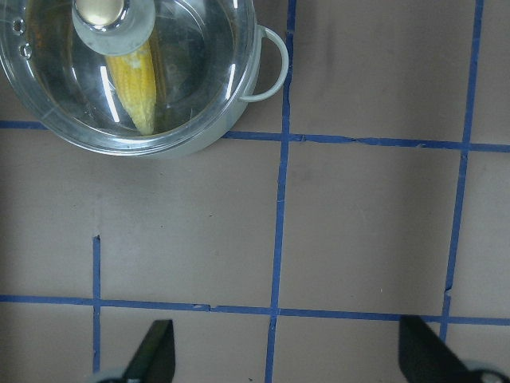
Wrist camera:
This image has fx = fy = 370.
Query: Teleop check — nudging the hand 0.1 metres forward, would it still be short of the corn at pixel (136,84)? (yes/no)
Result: Yes.
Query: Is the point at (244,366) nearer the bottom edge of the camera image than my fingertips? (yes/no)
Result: Yes.
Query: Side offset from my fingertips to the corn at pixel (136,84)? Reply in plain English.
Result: About 0.141 metres to the left.
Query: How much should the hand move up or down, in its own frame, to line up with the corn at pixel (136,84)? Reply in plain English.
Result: Jog 0.145 metres up.
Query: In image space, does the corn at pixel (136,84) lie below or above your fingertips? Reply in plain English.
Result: In the photo, the corn at pixel (136,84) is above the fingertips.
